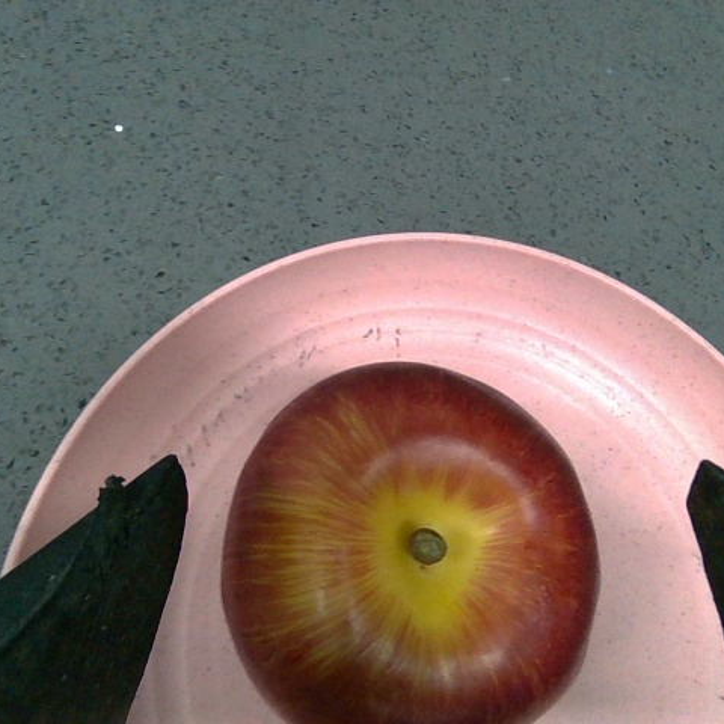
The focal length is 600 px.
According to the wrist camera, the apple sits relative to the claw's center line at 1.0 centimeters down.
Compared with the jaws, the plate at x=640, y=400 is off to the right.
The remaining forward travel before the fingers are even with the plate is 8.1 centimeters.
Measured left/right from the fingertips, the apple sits 0.4 centimeters left.
